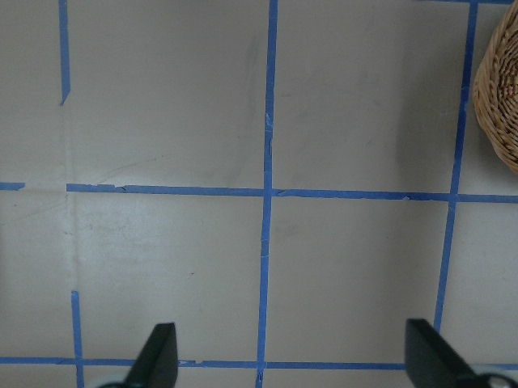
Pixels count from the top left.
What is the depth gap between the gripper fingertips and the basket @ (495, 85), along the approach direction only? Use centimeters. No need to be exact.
24 centimeters
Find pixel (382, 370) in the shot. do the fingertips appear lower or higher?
Higher
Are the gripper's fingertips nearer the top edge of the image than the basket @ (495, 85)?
No
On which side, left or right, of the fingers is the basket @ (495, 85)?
Right
